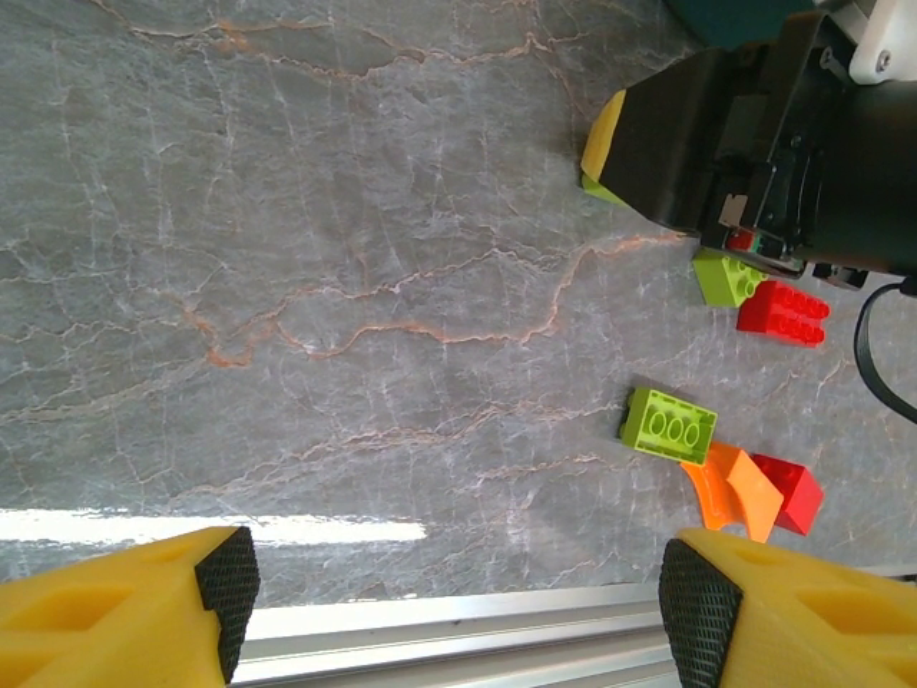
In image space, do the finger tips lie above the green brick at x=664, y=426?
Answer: No
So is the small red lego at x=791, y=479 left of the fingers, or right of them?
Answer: Right
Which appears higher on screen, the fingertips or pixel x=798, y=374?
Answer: Pixel x=798, y=374
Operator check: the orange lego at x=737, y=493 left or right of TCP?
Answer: Right
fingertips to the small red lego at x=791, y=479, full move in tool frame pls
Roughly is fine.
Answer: Right: 21 centimetres, then down: 15 centimetres, then forward: 21 centimetres
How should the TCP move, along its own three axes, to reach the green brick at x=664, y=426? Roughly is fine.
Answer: Right: 11 centimetres, then down: 9 centimetres, then forward: 18 centimetres
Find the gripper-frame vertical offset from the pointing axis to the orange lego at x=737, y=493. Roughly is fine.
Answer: Down: 14 centimetres
